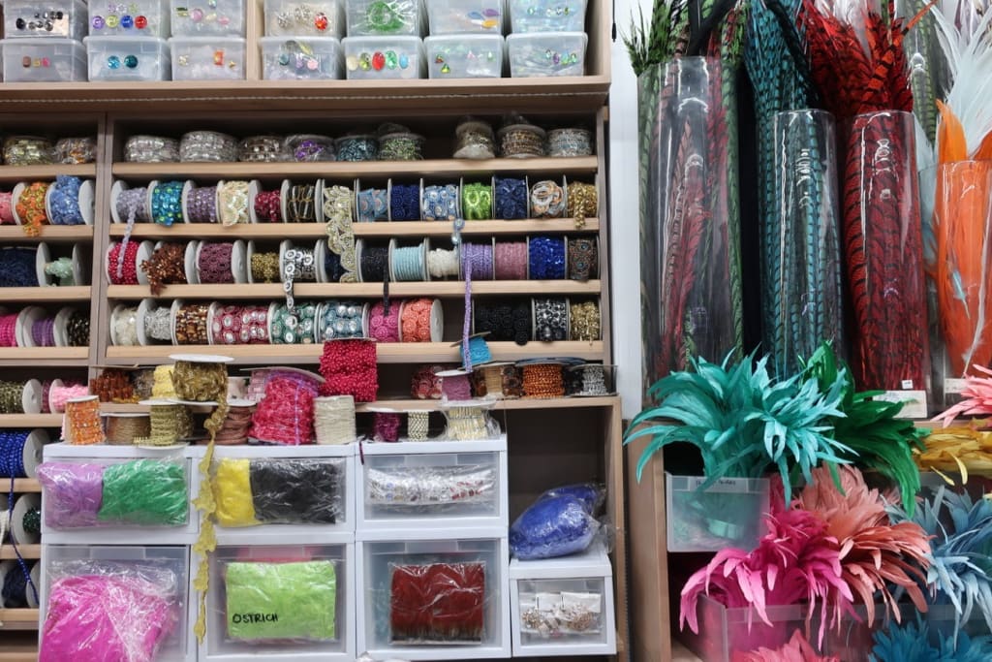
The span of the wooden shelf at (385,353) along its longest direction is 1.3 metres.
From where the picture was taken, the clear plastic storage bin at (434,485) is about 1.8 metres away.
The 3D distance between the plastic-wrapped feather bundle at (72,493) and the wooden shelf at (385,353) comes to 0.8 metres.
